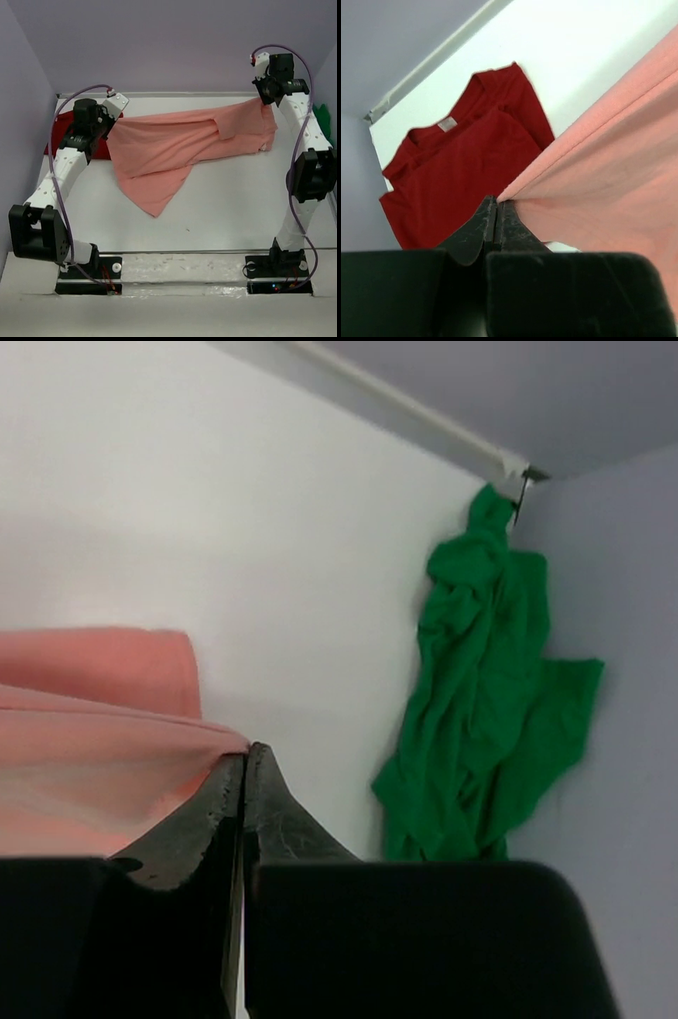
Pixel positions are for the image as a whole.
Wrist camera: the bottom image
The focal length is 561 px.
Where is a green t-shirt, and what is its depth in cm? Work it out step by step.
Position in the image: (479, 709)
Opposite edges: (418, 667), (592, 710)
Size in the image = √((592 - 418)² + (710 - 667)²) = 179 px
Real size ≈ 12.3 cm
Depth = focal length · real size / size in the image = 561 · 12.3 / 179 = 38.5 cm
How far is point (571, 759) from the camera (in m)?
0.393
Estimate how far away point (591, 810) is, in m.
0.383
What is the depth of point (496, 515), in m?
0.429
